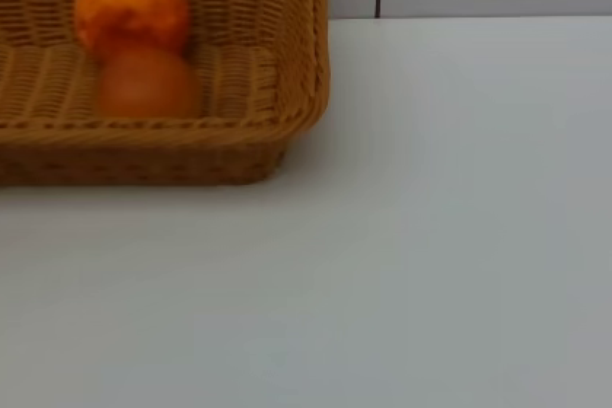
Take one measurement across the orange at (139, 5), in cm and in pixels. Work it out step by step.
Actual size ≈ 7.2 cm
Edge pixels: (75, 11), (185, 1)
Size in pixels = sqrt((185 - 75)^2 + (11 - 1)^2) = 110 px
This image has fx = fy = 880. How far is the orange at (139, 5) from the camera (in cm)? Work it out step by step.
Depth = focal length * actual size / size in pixels = 880 * 7.2 / 110 = 57.6 cm
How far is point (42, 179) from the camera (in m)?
0.544
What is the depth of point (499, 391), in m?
0.445
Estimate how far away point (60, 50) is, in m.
0.645
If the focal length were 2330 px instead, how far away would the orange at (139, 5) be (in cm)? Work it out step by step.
Depth = focal length * actual size / size in pixels = 2330 * 7.2 / 110 = 152.5 cm
